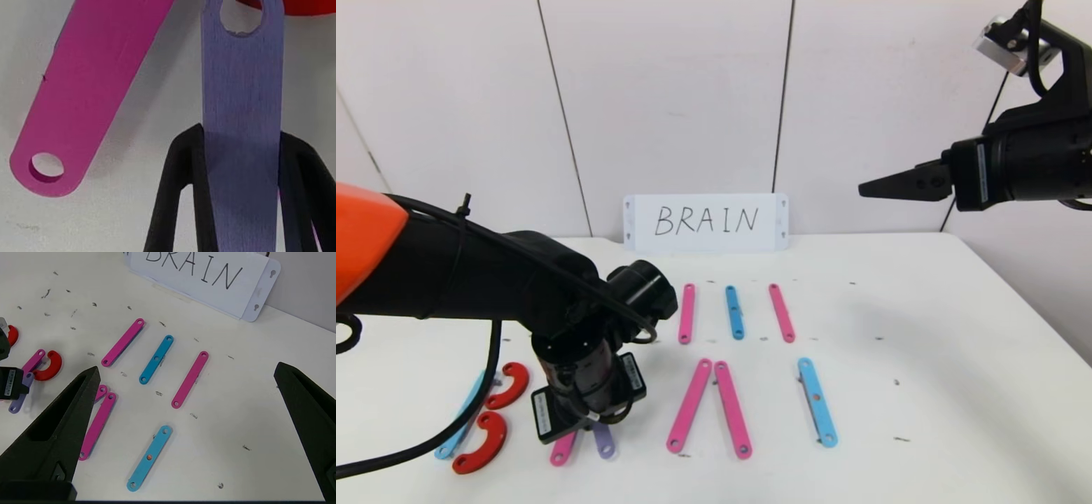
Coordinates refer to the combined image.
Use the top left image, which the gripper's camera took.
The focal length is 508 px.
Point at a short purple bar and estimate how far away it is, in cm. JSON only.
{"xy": [242, 122], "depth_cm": 11.5}
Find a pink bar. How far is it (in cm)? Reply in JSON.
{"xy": [116, 28], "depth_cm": 11.8}
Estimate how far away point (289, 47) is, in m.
0.132
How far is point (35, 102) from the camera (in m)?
0.128
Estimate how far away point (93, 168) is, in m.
0.151
